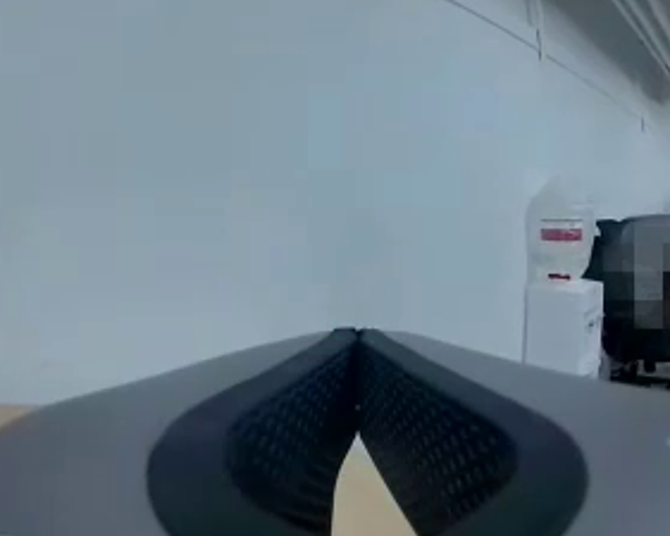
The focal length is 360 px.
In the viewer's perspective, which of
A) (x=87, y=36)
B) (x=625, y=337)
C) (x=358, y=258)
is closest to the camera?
(x=87, y=36)

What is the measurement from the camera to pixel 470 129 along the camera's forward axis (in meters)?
1.288

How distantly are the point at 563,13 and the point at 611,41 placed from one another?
3.718 feet

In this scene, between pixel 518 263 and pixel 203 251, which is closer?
pixel 203 251

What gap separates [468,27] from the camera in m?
1.236

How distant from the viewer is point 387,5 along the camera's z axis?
39.67 inches

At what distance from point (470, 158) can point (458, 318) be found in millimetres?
620

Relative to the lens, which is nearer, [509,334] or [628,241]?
[509,334]

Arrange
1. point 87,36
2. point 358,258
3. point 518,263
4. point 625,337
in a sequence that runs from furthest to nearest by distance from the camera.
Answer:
point 625,337
point 518,263
point 358,258
point 87,36

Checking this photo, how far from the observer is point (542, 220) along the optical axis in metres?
1.515

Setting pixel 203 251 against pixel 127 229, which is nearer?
pixel 127 229

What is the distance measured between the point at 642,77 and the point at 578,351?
368.1 centimetres

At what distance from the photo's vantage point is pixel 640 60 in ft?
9.262

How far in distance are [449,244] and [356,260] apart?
41.4 cm

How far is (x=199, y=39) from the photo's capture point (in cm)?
73.7

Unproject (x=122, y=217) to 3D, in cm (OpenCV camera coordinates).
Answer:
(-46.7, -9.0, 73.2)

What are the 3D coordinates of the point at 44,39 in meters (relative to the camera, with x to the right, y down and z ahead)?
(-0.660, -0.454, 0.561)

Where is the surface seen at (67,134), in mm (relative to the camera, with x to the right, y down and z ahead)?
(-581, -252, 639)

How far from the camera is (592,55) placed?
6.591 ft

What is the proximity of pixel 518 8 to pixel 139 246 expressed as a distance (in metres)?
2.064

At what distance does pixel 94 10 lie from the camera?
599 mm

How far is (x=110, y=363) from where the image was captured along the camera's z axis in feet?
2.502

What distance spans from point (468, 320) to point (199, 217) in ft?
3.475
